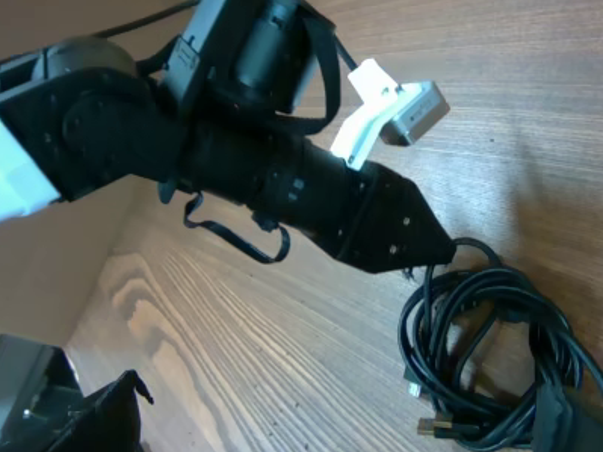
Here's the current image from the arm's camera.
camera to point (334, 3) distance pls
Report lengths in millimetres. 672 millimetres
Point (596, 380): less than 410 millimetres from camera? yes
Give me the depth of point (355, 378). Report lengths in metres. 0.420 metres
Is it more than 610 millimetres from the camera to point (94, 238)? yes
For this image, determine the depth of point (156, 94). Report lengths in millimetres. 268 millimetres
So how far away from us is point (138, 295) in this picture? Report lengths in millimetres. 801 millimetres
